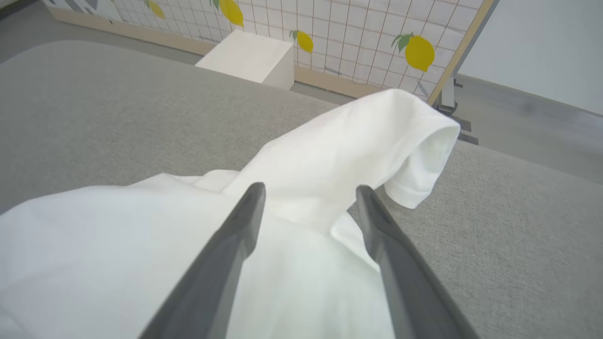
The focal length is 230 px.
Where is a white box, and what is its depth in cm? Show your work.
Position in the image: (249, 57)
Endpoints: (214, 47), (294, 67)
Size in pixels = sqrt((294 - 214)**2 + (67 - 47)**2) = 82 px
Actual size ~ 25.4 cm
Depth = focal length * actual size / size in pixels = 230 * 25.4 / 82 = 71.2 cm
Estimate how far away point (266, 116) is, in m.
0.255
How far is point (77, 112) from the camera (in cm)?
24.6
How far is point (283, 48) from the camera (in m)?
0.711
